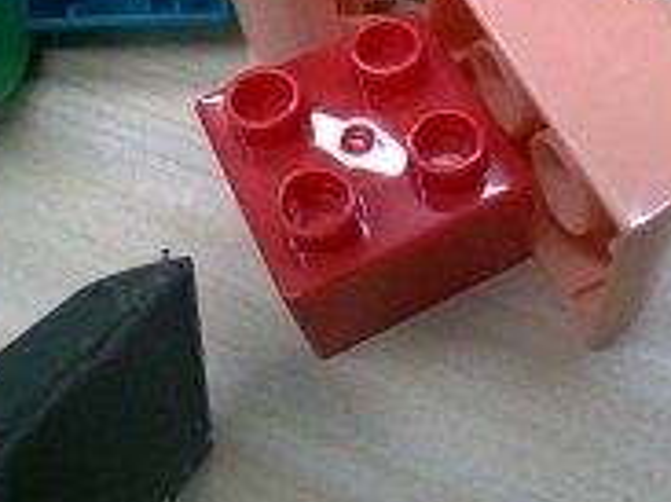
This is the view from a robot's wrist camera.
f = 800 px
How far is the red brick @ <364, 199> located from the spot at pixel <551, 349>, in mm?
Straight line: 32mm.
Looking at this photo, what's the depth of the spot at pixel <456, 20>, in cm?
Maybe 9.8cm.
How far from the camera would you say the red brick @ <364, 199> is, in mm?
Approximately 93mm.
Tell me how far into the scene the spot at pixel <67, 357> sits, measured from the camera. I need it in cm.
Roughly 6.9cm.
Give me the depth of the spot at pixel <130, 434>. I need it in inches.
3.0in, roughly.
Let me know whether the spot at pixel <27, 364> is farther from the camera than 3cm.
Yes
